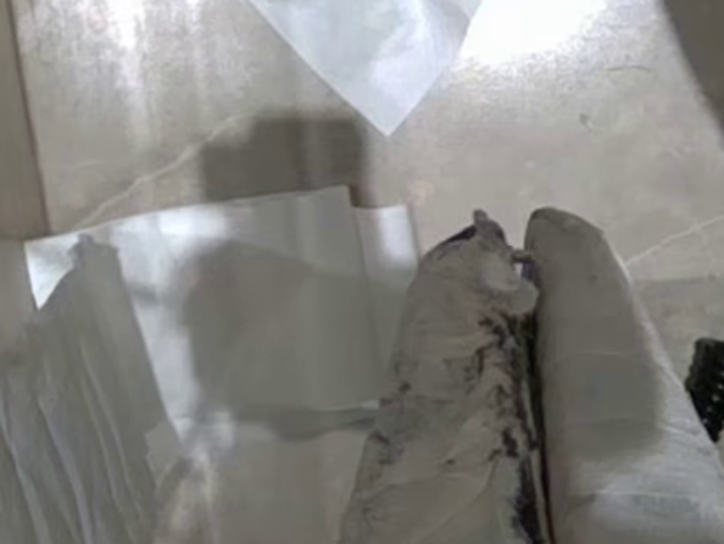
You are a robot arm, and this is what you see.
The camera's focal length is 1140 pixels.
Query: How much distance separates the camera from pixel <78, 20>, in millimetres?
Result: Roughly 551 millimetres from the viewpoint.
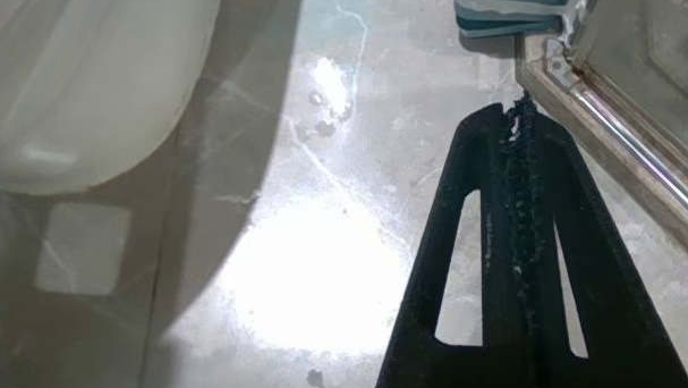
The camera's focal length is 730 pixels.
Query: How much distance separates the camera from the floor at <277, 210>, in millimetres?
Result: Roughly 687 millimetres from the viewpoint.
